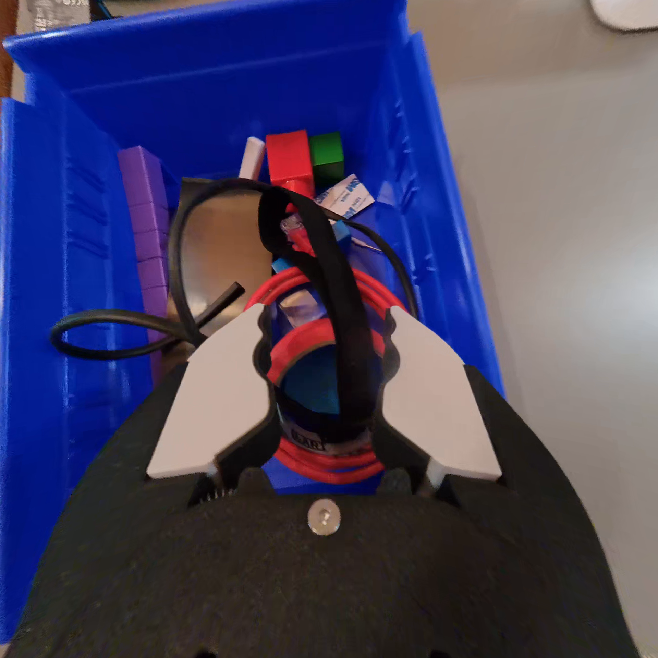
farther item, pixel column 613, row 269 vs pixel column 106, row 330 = pixel column 613, row 269
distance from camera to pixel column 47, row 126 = 0.155m
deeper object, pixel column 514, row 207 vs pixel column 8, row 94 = pixel column 8, row 94
